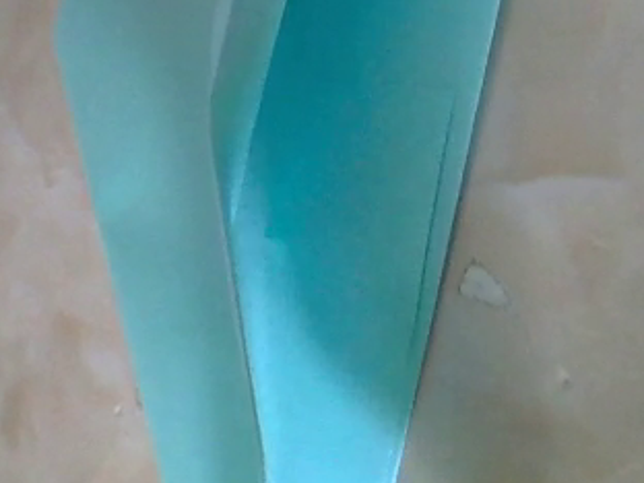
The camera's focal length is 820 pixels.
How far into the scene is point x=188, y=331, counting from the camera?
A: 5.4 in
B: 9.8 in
A
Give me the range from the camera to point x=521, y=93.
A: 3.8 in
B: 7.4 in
A
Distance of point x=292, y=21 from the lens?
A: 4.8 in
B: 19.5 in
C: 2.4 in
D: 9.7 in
A
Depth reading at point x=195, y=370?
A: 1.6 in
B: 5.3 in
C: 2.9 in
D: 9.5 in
B
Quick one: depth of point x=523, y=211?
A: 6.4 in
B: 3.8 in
B
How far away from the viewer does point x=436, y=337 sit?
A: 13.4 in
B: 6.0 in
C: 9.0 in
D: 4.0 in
D
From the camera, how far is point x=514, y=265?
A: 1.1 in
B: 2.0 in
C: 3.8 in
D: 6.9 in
C
